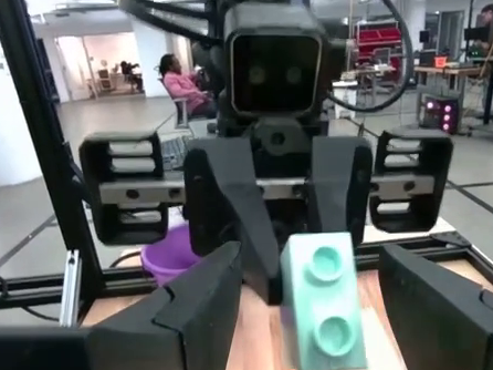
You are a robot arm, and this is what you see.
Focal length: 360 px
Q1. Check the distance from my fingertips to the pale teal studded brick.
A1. approximately 2.7 centimeters

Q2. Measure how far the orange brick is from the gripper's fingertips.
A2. not in frame

